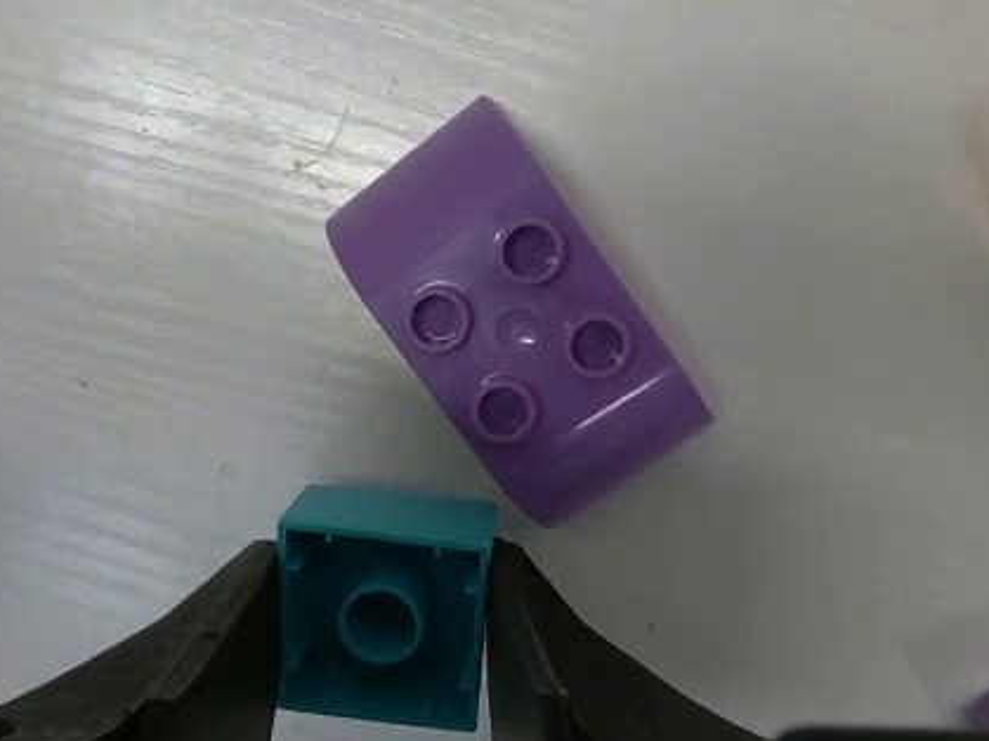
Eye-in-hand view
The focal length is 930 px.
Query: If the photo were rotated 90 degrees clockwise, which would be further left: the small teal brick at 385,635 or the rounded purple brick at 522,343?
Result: The small teal brick.
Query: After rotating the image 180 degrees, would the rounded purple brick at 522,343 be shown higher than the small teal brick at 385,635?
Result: No.
